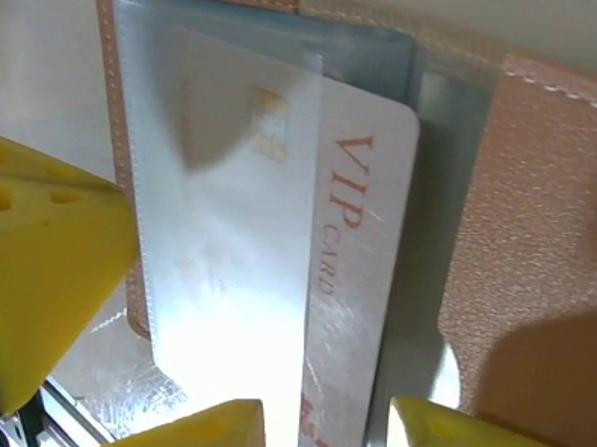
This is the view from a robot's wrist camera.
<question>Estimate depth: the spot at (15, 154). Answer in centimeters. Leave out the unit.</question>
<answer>12.5</answer>
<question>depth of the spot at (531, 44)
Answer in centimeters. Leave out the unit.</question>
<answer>7.7</answer>
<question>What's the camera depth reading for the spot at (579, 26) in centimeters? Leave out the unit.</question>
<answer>7.2</answer>
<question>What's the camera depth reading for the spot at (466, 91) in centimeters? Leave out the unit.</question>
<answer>8.3</answer>
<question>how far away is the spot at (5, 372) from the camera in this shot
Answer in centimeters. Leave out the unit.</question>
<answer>10.2</answer>
